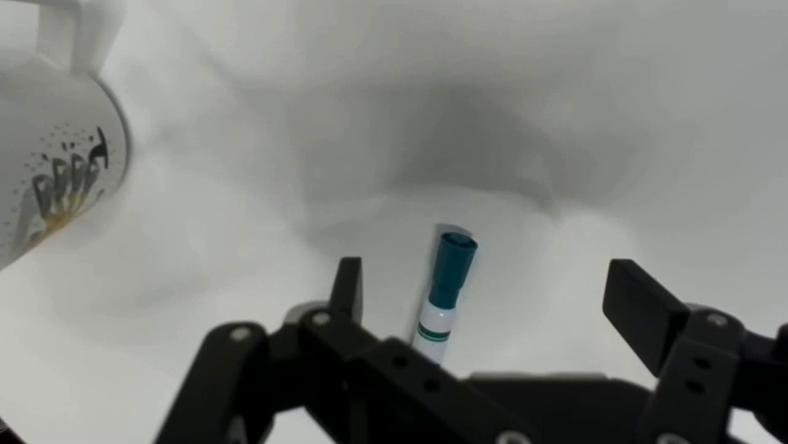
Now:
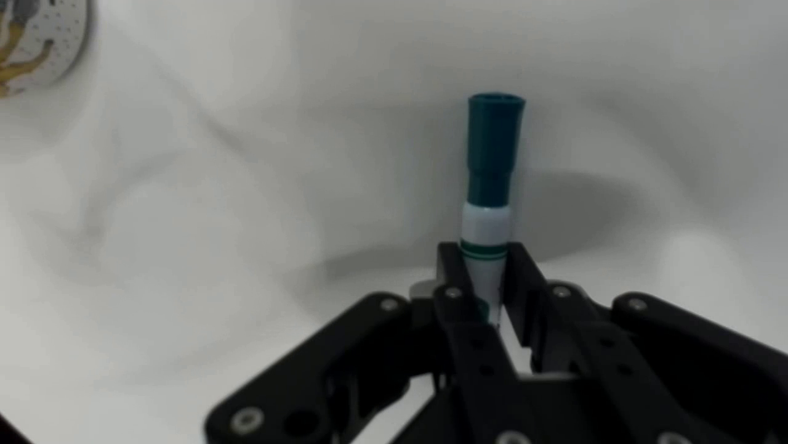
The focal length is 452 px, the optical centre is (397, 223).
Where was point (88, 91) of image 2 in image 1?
[120, 213]
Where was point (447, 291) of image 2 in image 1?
on the gripper
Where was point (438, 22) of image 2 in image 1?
[384, 190]
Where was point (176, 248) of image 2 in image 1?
[181, 324]
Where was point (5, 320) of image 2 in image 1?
[34, 369]
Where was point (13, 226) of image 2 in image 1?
[49, 301]
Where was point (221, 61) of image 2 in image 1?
[225, 201]
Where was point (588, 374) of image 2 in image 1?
on the gripper
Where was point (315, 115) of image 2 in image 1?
[293, 241]
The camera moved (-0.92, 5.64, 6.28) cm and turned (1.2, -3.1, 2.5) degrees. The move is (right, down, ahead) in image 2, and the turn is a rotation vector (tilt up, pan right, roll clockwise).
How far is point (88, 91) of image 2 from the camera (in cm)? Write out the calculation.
Same point in image 1: (120, 213)
Lens distortion: small
With the camera's turn undone = (120, 213) rotated by (-1.2, 3.1, -2.5) degrees = (153, 234)
Parallax in y = 234 - 91 = 143 px
Pixels from centre = 234 - 223 = 11 px
Depth = (focal length * move down - pixels from centre * move ahead) / parallax = (452 * 5.64 - 11 * 6.28) / 143 = (2549.28 - 69.08) / 143 = 2480.2 / 143 = 17.3 cm
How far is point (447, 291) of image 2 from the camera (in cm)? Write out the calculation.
Same point in image 1: it moves with the camera, so can't triangulate
Estimated depth: about 12.7 cm
